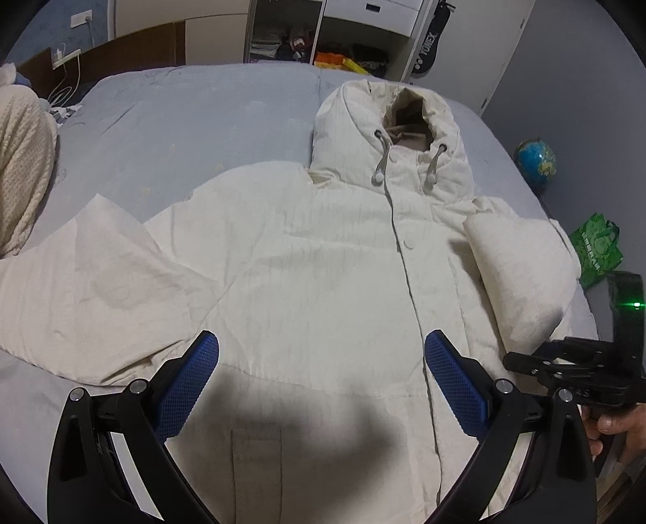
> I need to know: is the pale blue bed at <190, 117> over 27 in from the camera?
no
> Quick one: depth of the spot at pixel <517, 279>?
about 9.1 in
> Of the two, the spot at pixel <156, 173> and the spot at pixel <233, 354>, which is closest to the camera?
the spot at pixel <233, 354>
